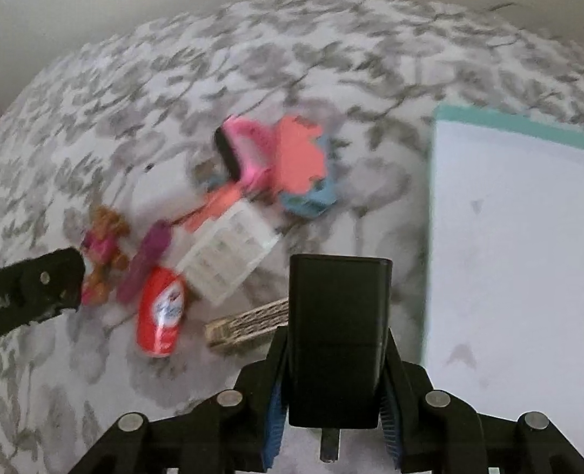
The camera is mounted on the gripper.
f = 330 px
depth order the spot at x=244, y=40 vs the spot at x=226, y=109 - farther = The spot at x=244, y=40.
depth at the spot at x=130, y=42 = 18.2 inches.
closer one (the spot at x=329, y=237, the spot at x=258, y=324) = The spot at x=258, y=324.
